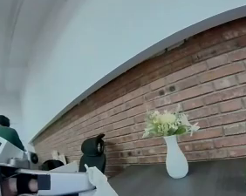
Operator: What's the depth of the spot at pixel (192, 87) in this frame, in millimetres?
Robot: 653 millimetres from the camera.
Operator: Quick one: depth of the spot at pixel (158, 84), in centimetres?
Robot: Somewhere near 79.7 centimetres.
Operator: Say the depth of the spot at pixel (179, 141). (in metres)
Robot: 0.682 metres, roughly.
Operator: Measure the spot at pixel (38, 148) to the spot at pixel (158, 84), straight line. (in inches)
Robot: Straight line: 137.8 inches.
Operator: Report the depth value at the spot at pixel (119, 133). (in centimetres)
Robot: It's 100.8 centimetres away.
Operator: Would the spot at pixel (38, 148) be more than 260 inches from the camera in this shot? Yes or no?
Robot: no
